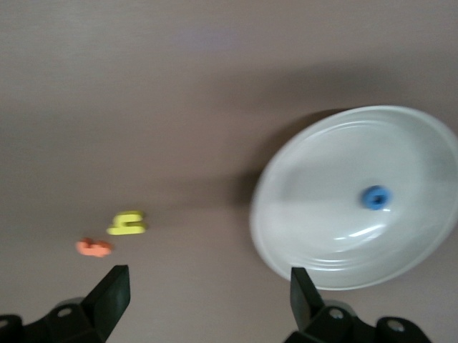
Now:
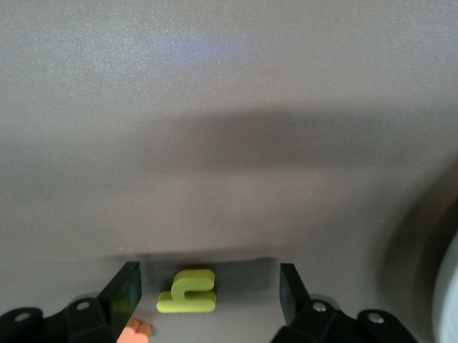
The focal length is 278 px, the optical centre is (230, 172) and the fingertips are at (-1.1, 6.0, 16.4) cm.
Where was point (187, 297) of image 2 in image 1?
[125, 225]
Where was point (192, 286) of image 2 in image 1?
[128, 219]
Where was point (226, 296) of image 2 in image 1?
[154, 222]
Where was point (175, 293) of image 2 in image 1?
[118, 223]
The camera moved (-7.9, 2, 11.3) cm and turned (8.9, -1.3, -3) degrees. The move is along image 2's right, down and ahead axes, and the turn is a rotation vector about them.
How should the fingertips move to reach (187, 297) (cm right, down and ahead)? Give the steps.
In image 1: (125, 225)
Lens distortion: small
Corrected for the turn = (125, 225) rotated by (-8.9, 1.3, 3) degrees = (124, 265)
Parallax in x = 124 - 187 = -63 px
Pixels from centre = 124 - 230 = -106 px
Depth = (focal length · move right - pixels from centre · move ahead) / parallax = (278 · (-7.9) - (-106) · 11.3) / (-63) = (-2196.2 - (-1197.8)) / (-63) = -998.4 / (-63) = 15.8 cm
Right of the camera = (x - centre x) · depth / focal length = (187 - 230) · 15.8 / 278 = -2.4 cm
Down from the camera = (y - centre y) · depth / focal length = (297 - 172) · 15.8 / 278 = 7.1 cm
From the fingertips = (right, down, depth) - fingertips = (-2.4, 7.1, 15.8) - (-1.1, 6.0, 16.4) = (-1.3, 1.1, -0.6) cm
Between the fingers? maybe
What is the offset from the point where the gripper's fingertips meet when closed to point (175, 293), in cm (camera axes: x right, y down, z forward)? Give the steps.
In image 1: (118, 223)
Lens distortion: small
Corrected for the turn = (118, 223) rotated by (-8.9, 1.3, 3) degrees = (117, 263)
Parallax in x = 117 - 175 = -58 px
Pixels from centre = 117 - 230 = -113 px
Depth = (focal length · move right - pixels from centre · move ahead) / parallax = (278 · (-7.9) - (-113) · 11.3) / (-58) = (-2196.2 - (-1276.9)) / (-58) = -919.3 / (-58) = 15.8 cm
Right of the camera = (x - centre x) · depth / focal length = (175 - 230) · 15.8 / 278 = -3.1 cm
Down from the camera = (y - centre y) · depth / focal length = (293 - 172) · 15.8 / 278 = 6.9 cm
From the fingertips = (right, down, depth) - fingertips = (-3.1, 6.9, 15.8) - (-1.1, 6.0, 16.4) = (-2.0, 0.9, -0.6) cm
Between the fingers? maybe
